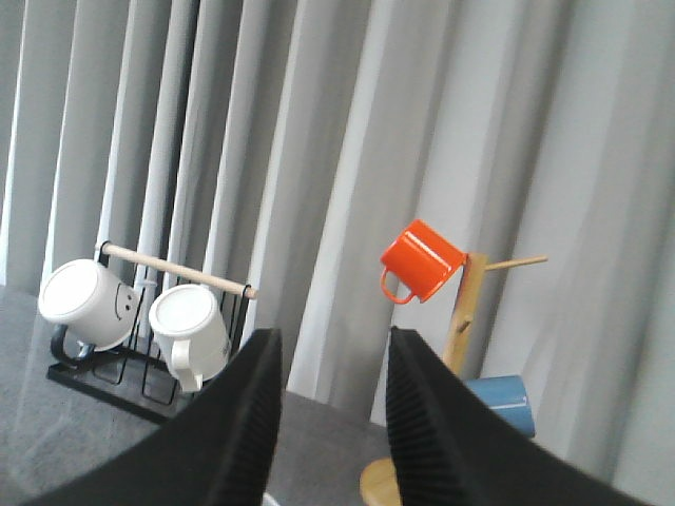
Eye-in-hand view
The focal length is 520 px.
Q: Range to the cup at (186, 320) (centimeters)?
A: Around 59.1cm.
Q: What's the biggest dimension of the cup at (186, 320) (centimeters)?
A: Around 11.4cm.
